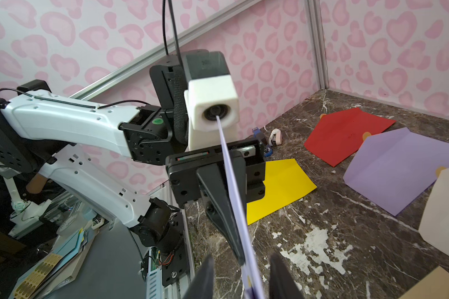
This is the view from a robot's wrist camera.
Tell me the sideways distance I'd have to cover to line up with the yellow envelope @ (288, 183). Report lengths in cm.
Right 13.0 centimeters
What's the along-axis gap between the gripper tips and the yellow envelope @ (288, 183) in cm?
Approximately 37.8 centimeters
